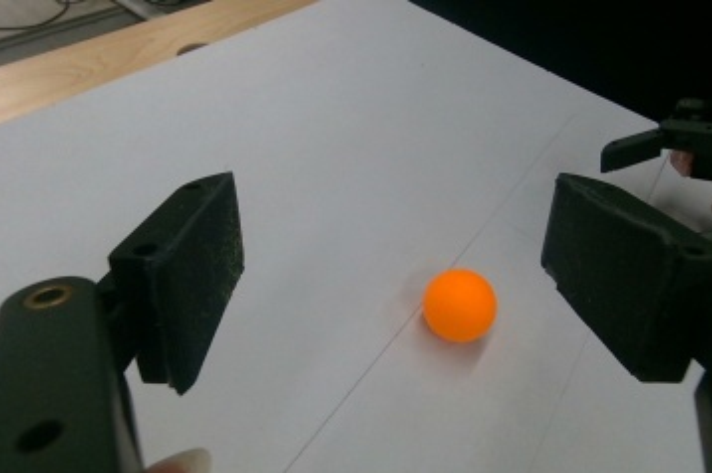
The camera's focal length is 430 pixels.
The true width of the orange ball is 39 mm.
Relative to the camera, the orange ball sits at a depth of 224 mm.
